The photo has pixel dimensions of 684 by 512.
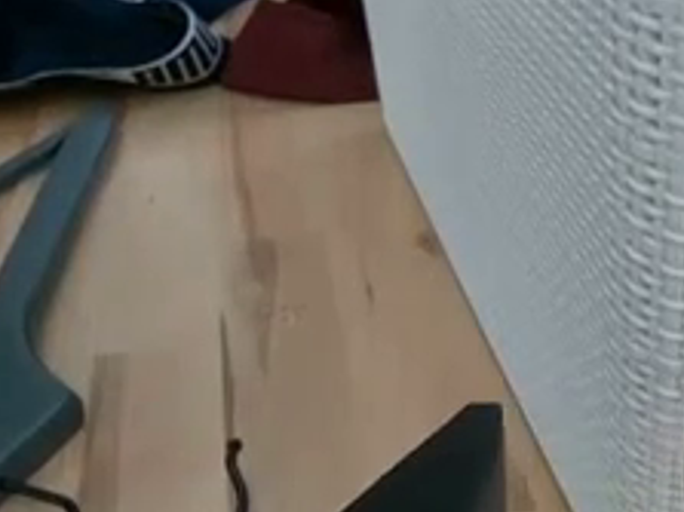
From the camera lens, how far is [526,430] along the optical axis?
0.311m

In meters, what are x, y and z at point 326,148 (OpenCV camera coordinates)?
(-0.005, -0.051, 0.492)

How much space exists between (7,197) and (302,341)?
0.602 feet

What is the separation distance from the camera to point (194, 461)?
0.318 meters

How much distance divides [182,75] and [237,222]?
14.9 centimetres

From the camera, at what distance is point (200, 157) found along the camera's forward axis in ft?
1.621

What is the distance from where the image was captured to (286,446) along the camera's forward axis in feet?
1.047

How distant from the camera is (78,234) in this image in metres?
0.443

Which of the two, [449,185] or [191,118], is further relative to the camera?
[191,118]

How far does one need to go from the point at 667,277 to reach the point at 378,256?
23.3 centimetres

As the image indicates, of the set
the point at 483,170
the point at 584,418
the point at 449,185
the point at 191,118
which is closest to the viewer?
the point at 584,418

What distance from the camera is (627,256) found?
0.605 feet

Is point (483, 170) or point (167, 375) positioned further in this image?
point (167, 375)

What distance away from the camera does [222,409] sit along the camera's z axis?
338 millimetres

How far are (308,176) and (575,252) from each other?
0.262 meters

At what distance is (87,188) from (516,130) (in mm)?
273

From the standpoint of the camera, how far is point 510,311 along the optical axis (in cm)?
30.1

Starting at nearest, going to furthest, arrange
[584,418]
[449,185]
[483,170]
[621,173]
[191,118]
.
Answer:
1. [621,173]
2. [584,418]
3. [483,170]
4. [449,185]
5. [191,118]

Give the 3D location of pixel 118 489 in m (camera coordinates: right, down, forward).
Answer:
(-0.065, 0.070, 0.312)

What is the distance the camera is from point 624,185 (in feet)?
0.583

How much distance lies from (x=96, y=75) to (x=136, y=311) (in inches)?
8.09

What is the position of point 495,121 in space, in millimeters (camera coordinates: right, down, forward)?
(41, -36, 264)

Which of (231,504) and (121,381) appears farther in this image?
(121,381)
